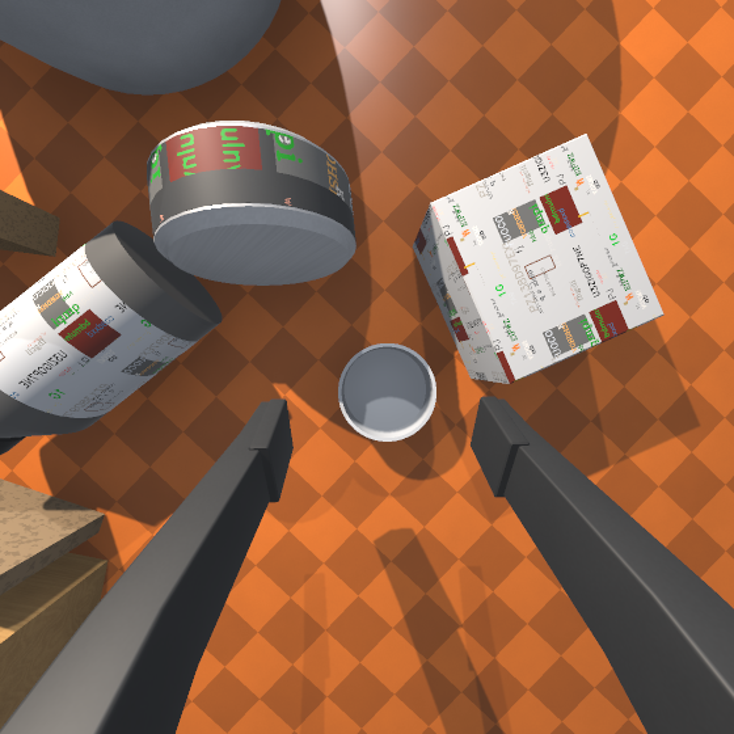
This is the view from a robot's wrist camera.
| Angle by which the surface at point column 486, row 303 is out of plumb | 90° |
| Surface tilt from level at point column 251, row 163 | 16° |
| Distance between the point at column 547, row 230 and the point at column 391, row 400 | 0.113 meters |
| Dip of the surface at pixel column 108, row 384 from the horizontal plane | 67° |
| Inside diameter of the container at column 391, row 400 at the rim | 0.049 meters |
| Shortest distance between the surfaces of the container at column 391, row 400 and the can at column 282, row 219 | 0.044 meters |
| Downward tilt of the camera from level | 89° |
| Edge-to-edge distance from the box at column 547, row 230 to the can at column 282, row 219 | 0.034 meters |
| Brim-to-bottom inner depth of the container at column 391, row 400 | 0.018 meters |
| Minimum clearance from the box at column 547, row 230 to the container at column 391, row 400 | 0.024 meters |
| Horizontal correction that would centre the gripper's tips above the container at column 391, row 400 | 0.011 meters |
